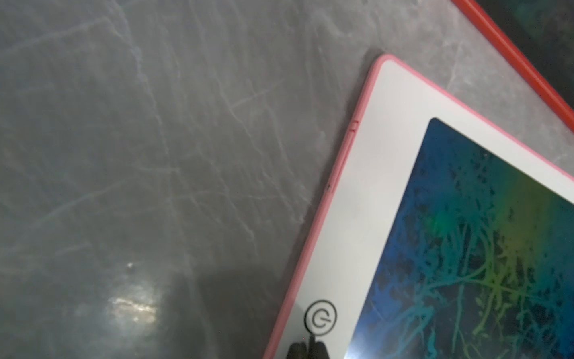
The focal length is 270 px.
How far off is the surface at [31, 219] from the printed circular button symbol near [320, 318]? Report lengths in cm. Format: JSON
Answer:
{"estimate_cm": 9.2}
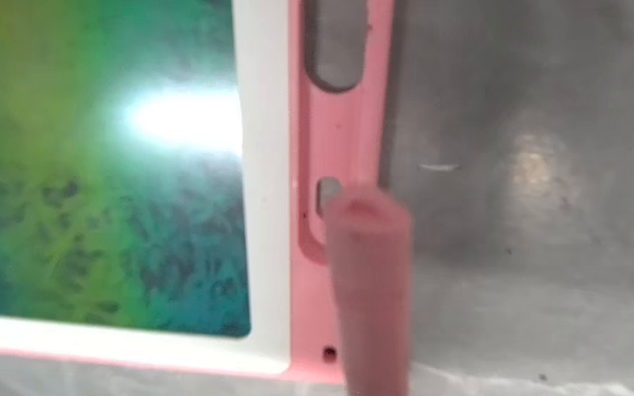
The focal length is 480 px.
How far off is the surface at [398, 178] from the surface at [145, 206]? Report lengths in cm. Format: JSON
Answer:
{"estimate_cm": 4.9}
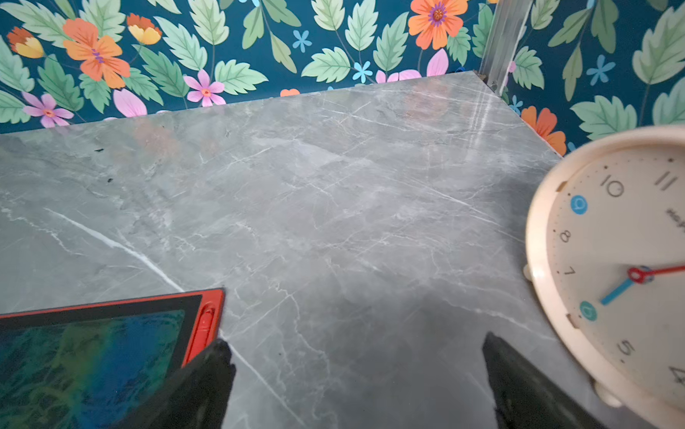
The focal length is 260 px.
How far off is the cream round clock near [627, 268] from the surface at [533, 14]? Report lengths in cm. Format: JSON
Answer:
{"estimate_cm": 36.9}
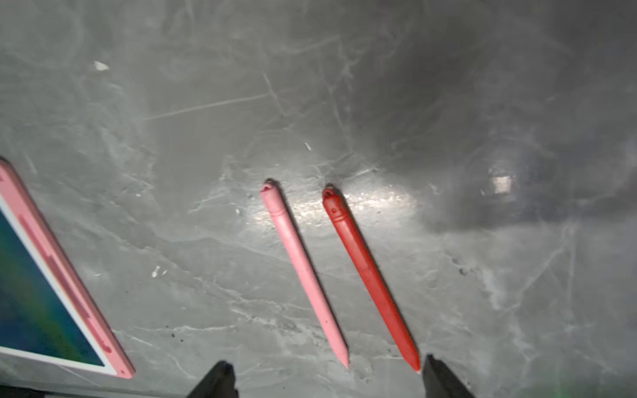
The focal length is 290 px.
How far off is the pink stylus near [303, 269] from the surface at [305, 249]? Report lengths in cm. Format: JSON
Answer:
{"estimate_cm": 1.0}
